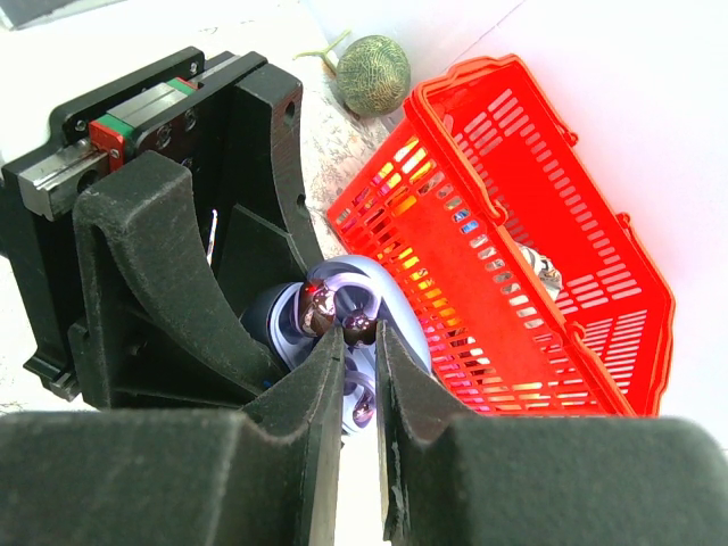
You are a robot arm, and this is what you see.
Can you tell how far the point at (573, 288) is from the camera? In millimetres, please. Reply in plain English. The camera's distance to the point at (573, 288) comes out to 741 millimeters.
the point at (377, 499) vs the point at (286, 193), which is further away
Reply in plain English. Comparing the point at (377, 499) with the point at (286, 193), the object at greater depth is the point at (377, 499).
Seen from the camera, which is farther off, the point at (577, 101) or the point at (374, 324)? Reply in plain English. Between the point at (577, 101) and the point at (374, 324), the more distant from the lens is the point at (577, 101).
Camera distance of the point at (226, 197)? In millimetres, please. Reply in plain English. The point at (226, 197) is at a depth of 145 millimeters.
